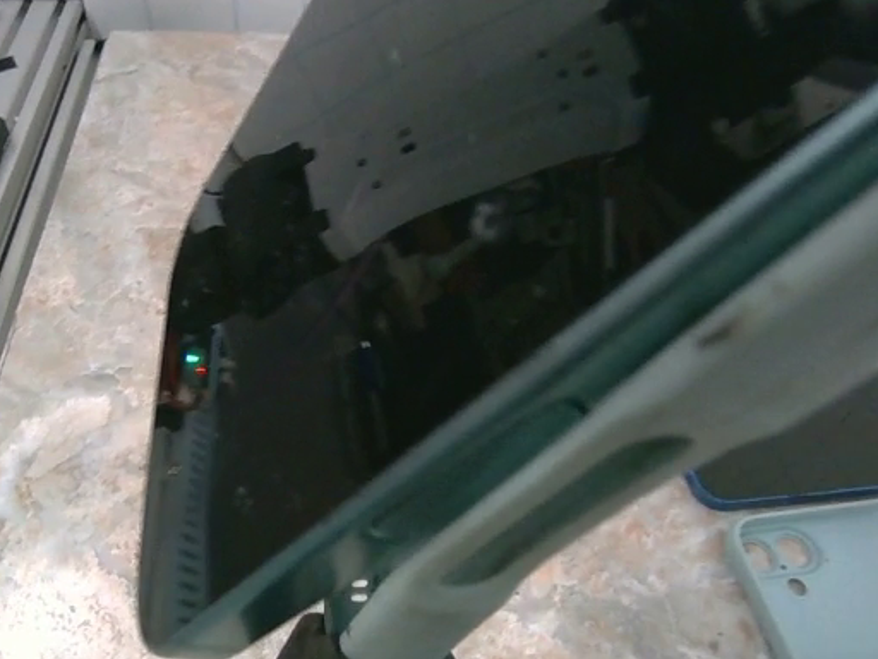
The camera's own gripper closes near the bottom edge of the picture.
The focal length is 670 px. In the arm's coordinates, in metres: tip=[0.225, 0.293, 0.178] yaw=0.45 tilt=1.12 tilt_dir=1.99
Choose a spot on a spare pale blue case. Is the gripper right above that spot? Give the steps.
Spare pale blue case: at (817, 598)
Going straight down, the gripper lands at: (365, 648)
Error right in the image ~ 0.202 m
Error up in the image ~ 0.079 m
Image right, in the arm's axes = (cos(yaw), sin(yaw)) = (cos(0.45), sin(0.45)) = (0.900, 0.435)
Image up, in the arm's axes = (-sin(yaw), cos(yaw)) = (-0.435, 0.900)
Move = error right * image right + error up * image up = 0.202 * (0.900, 0.435) + 0.079 * (-0.435, 0.900) = (0.147, 0.159) m
New position = tip + move = (0.225, 0.293) + (0.147, 0.159) = (0.372, 0.452) m
Length of the move = sqrt(0.147**2 + 0.159**2) = 0.217 m
Lined up (within 0.02 m)? 0.217 >= 0.02, so no
